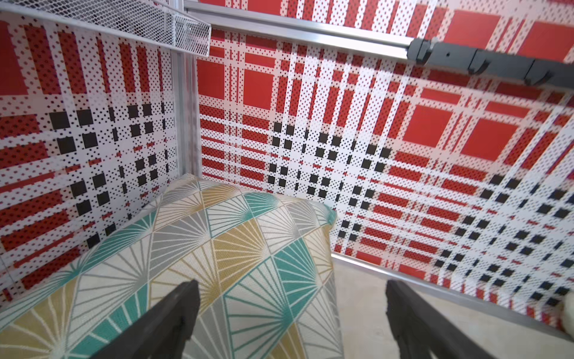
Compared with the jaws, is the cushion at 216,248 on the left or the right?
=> Left.
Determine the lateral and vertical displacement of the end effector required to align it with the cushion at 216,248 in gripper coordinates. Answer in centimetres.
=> 9.2 centimeters left; 10.2 centimeters down.
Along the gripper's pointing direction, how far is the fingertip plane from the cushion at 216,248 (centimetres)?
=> 12.8 centimeters.
